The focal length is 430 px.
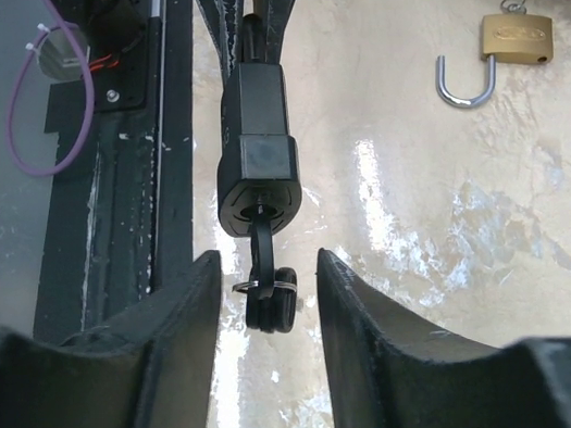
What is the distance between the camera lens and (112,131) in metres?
0.455

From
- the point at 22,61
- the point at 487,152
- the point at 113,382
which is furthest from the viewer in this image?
the point at 22,61

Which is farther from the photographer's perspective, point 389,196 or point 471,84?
point 471,84

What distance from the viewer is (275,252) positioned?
40.0 cm

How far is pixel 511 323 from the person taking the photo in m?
0.360

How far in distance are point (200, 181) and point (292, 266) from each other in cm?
12.8

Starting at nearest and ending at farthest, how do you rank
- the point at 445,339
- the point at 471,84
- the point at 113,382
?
1. the point at 113,382
2. the point at 445,339
3. the point at 471,84

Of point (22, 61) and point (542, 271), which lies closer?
point (542, 271)

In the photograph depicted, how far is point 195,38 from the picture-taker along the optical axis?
49.4 centimetres

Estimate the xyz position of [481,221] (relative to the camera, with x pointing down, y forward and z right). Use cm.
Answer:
(0.6, 39.1, 17.7)

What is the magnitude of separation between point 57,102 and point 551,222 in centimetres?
52.2

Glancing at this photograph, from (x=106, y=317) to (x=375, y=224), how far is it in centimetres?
26.3

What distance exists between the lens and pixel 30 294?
39.9 centimetres

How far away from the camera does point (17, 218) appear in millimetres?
429

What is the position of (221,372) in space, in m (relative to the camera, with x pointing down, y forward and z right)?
(0.136, 0.369, -0.056)

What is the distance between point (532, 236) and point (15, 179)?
514 mm

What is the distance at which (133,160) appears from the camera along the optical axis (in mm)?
443

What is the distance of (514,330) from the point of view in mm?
358

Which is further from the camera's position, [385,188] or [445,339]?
[385,188]

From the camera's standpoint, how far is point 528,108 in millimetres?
424

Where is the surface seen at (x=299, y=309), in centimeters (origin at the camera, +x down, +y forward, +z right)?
(8.4, 38.0, 1.2)

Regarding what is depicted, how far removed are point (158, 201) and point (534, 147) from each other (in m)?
0.370

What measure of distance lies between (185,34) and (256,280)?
0.437 metres
